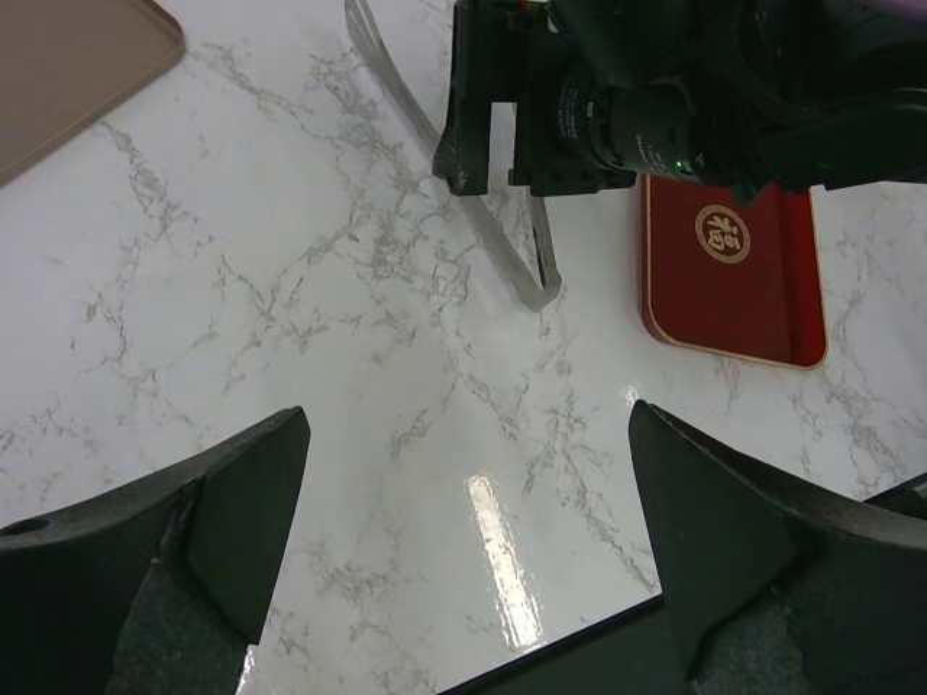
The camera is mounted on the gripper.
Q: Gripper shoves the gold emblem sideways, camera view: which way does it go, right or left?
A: right
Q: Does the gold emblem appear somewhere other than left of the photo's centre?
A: yes
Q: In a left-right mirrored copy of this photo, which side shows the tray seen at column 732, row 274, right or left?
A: left
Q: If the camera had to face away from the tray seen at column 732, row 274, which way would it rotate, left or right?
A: left
